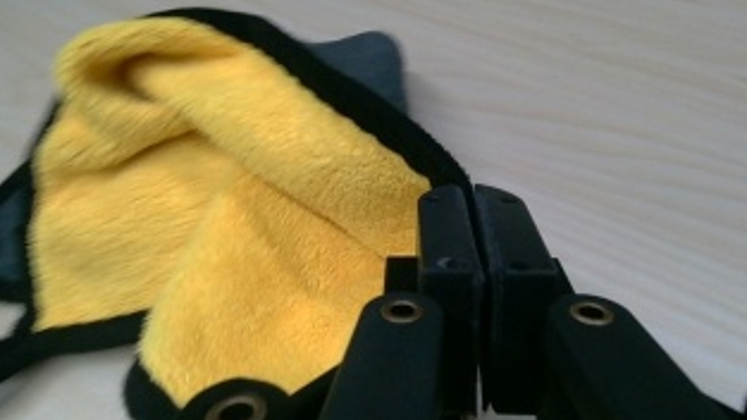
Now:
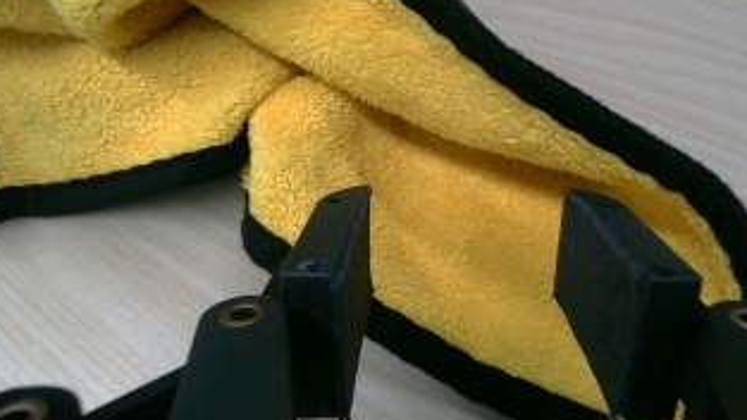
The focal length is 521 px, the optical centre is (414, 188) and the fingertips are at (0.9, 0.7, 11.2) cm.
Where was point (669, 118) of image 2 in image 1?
[661, 229]
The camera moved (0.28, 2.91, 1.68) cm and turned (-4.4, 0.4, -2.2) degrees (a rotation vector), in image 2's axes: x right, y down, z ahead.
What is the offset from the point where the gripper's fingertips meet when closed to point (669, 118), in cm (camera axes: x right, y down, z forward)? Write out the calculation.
Same point in image 1: (661, 229)
Lens distortion: small
Corrected for the turn = (661, 229) rotated by (4.4, -0.4, 2.2) degrees = (655, 198)
Parallax in y = 198 - 118 = 80 px
Pixels from centre = 198 - 188 = 10 px
Depth = (focal length * move down - pixels from centre * move ahead) / parallax = (521 * 2.91 - 10 * 1.68) / 80 = (1516.11 - 16.8) / 80 = 1499.31 / 80 = 18.7 cm
Right of the camera = (x - centre x) * depth / focal length = (669 - 414) * 18.7 / 521 = 9.2 cm
Down from the camera = (y - centre y) * depth / focal length = (118 - 188) * 18.7 / 521 = -2.5 cm
From the fingertips = (right, down, depth) - fingertips = (9.2, -2.5, 18.7) - (0.9, 0.7, 11.2) = (8.3, -3.2, 7.5) cm
Between the fingers? no
